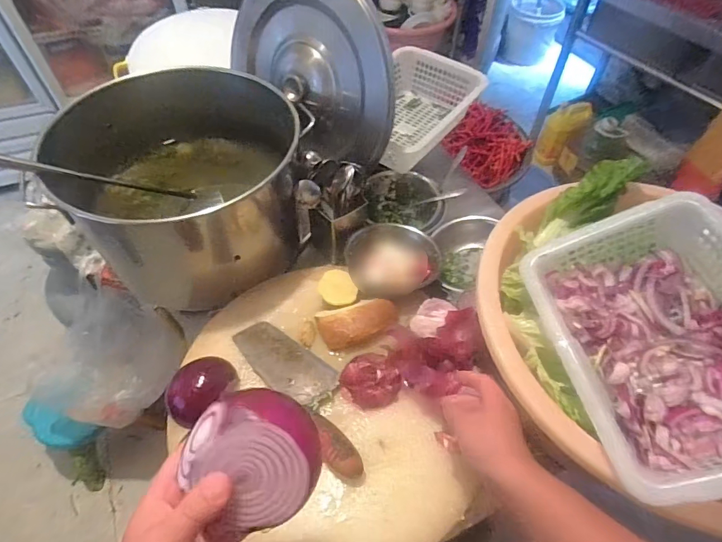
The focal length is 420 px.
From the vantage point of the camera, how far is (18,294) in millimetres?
1619

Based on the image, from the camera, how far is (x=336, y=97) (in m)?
0.654

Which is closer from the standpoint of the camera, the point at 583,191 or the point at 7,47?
the point at 583,191

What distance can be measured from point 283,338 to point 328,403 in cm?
11.2

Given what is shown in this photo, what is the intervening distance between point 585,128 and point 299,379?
1.724 meters

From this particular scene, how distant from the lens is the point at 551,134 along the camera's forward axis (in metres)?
1.880

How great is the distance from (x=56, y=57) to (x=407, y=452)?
196.1cm

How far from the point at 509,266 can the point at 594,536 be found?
0.951ft

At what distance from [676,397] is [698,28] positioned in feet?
4.843

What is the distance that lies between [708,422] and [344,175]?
51.7 cm

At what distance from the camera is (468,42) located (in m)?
2.453

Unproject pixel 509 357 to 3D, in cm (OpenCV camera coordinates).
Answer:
(15.2, 8.9, 43.6)

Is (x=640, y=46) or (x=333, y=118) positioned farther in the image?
(x=640, y=46)

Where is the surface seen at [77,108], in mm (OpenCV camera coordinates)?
(-397, -227, 593)

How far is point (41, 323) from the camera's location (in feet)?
5.066

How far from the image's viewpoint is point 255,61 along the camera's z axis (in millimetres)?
714

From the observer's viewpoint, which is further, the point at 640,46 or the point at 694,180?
the point at 640,46

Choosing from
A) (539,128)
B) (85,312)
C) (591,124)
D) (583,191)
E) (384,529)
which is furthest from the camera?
(539,128)

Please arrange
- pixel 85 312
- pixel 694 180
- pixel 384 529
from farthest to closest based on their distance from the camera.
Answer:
pixel 694 180, pixel 85 312, pixel 384 529

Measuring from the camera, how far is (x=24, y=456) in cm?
124.9

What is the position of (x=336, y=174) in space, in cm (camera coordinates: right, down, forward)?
(-3.8, -14.8, 64.7)

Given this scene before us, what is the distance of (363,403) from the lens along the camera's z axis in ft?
1.787

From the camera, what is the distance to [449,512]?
0.469 metres
